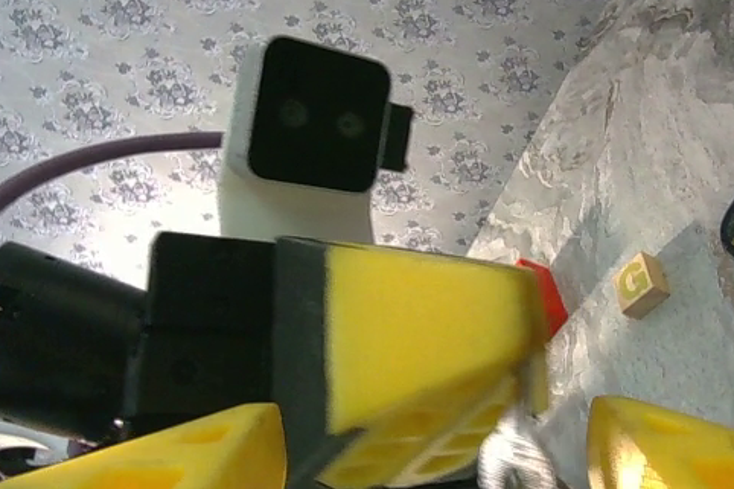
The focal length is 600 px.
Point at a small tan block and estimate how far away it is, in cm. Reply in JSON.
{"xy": [638, 282], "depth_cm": 36.6}
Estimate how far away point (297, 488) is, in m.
0.116
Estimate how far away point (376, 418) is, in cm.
10.1
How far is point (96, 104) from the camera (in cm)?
59.5
